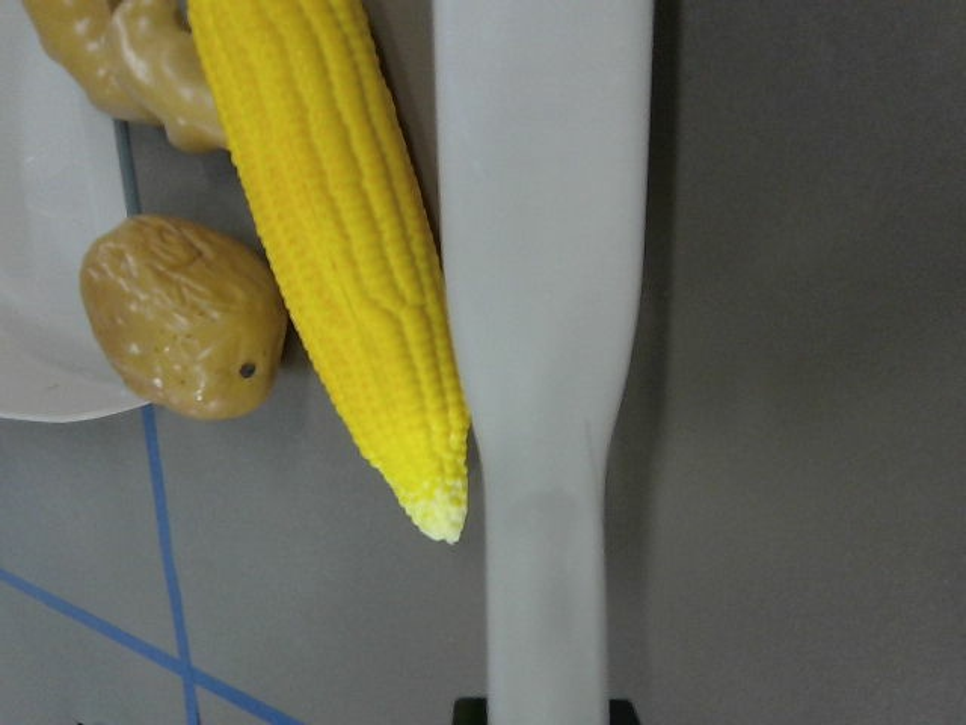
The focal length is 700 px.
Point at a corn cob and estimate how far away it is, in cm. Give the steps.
Location: (304, 101)
Edge pixels: (279, 284), (431, 238)
Apparent span = √((431 - 279)² + (284 - 238)²) = 159 px
True span ≈ 4.6 cm
Distance from the camera = focal length · true span / apparent span = 700 · 4.6 / 159 = 20.3 cm
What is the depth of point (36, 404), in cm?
33.0
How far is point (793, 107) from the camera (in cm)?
16.2
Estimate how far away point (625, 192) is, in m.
0.14
